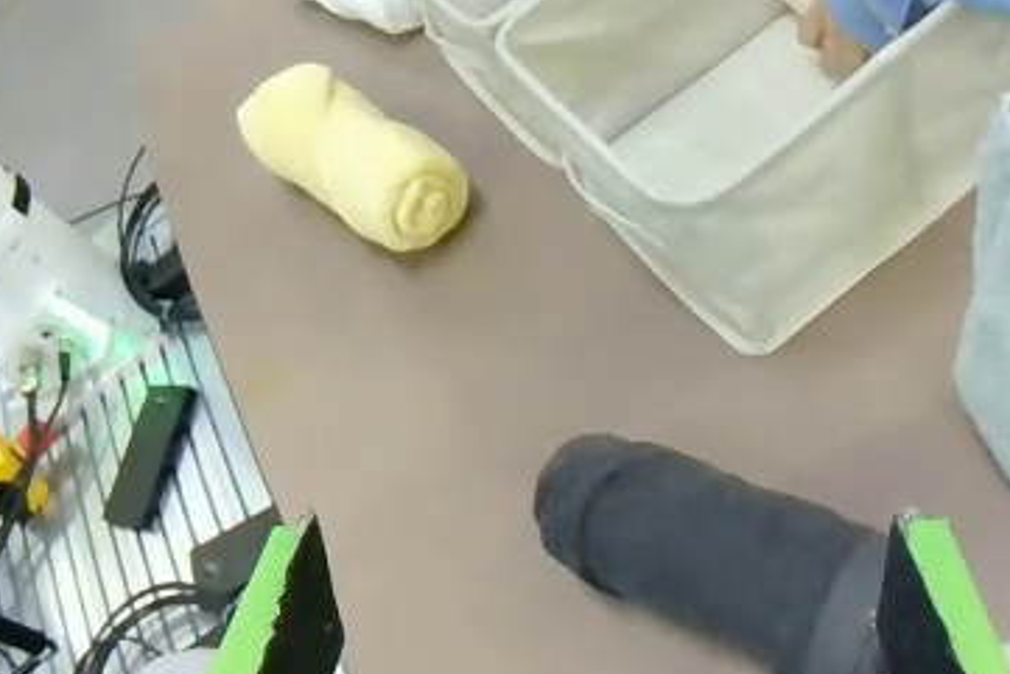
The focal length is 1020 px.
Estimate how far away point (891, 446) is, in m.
0.525
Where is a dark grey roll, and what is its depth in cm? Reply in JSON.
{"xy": [762, 569], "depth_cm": 44.0}
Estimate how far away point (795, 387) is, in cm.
56.5
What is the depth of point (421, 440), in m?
0.642
